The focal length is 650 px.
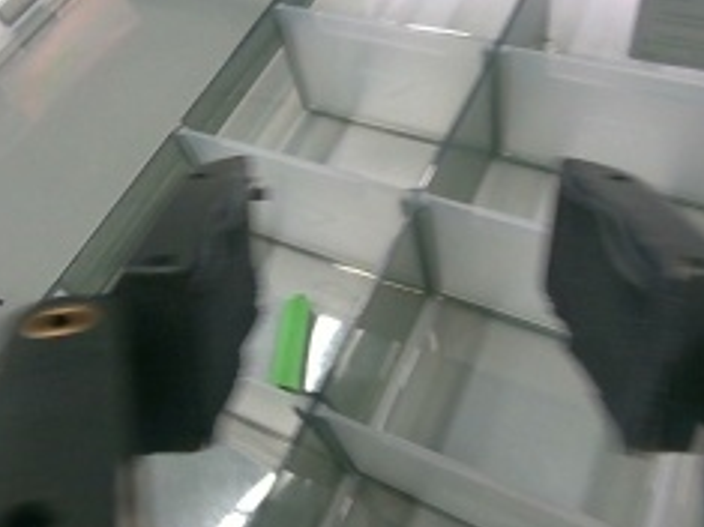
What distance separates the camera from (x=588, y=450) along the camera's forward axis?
0.468 ft

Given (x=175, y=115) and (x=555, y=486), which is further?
(x=175, y=115)

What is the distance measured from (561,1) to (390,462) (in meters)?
0.14

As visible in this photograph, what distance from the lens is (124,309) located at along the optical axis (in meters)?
0.08

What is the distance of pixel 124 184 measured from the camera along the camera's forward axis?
0.674ft

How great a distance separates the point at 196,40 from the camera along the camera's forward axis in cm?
23.5

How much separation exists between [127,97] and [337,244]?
109mm

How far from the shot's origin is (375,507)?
143 millimetres

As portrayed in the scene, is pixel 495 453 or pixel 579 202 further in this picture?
pixel 495 453

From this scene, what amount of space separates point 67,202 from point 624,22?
179mm

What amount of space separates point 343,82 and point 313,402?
0.356 ft

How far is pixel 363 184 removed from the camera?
0.14 metres

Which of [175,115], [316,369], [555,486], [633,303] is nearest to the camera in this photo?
[633,303]

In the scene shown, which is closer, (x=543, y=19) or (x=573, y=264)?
(x=573, y=264)

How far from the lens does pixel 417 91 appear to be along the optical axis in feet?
0.59

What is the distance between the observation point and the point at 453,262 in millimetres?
149

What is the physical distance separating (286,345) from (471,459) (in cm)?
5.2

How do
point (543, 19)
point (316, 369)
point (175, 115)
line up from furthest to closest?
point (175, 115) > point (543, 19) > point (316, 369)

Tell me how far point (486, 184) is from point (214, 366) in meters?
0.12

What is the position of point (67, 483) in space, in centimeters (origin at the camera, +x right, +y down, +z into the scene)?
(-2.3, 1.8, 5.4)

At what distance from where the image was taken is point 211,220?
0.285 ft

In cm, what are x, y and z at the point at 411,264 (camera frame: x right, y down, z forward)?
(1.3, 0.0, 14.6)

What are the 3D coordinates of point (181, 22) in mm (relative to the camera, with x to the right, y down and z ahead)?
(-65, -92, 242)
